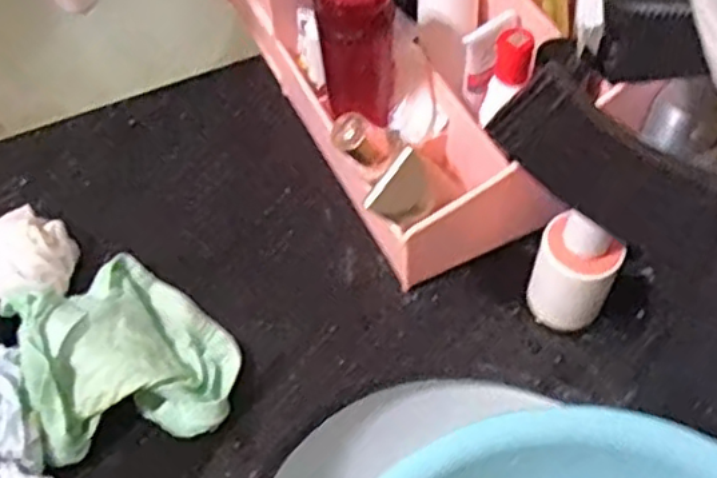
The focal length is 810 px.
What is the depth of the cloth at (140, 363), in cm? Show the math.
Edges: (29, 406), (237, 342)
True size: about 13.6 cm
Size in the image = sqrt((237 - 29)^2 + (406 - 342)^2) = 218 px
Distance from the camera = focal length * true size / size in the image = 810 * 13.6 / 218 = 50.5 cm
